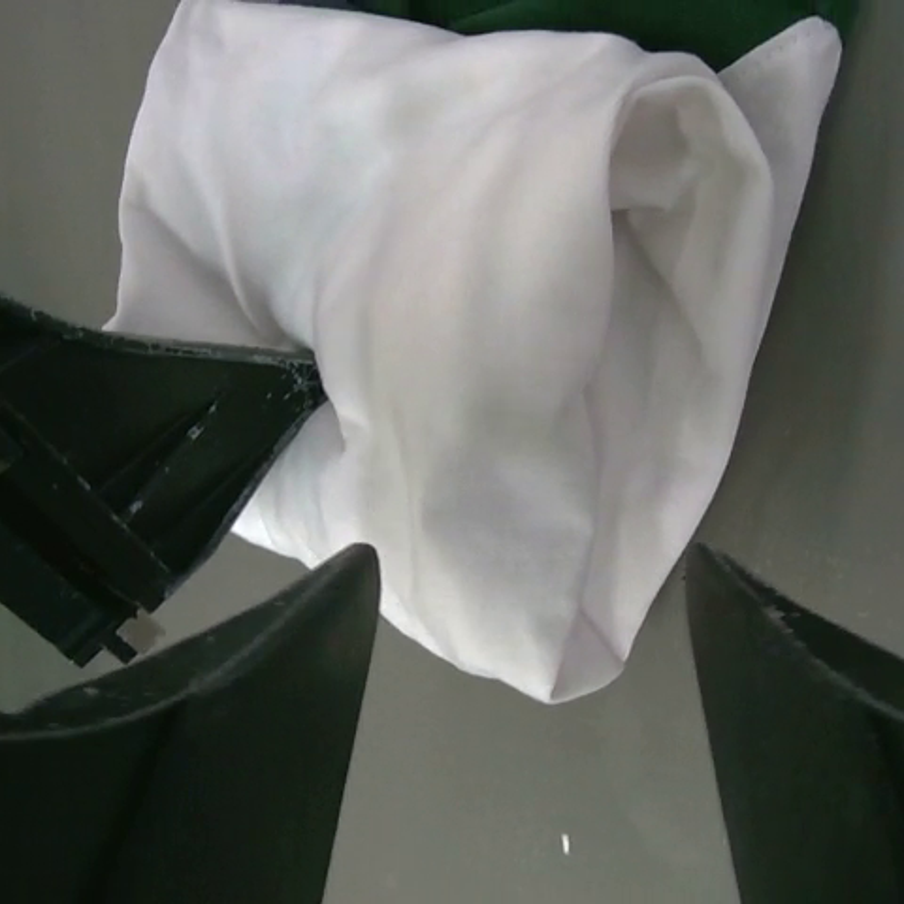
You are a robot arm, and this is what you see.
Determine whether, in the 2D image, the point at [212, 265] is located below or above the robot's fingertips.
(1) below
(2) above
(2)

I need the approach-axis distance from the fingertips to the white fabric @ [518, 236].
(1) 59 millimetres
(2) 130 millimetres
(1)

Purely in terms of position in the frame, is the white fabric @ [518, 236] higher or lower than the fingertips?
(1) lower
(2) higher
(2)

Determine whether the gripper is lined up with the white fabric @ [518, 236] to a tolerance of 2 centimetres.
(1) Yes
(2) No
(2)

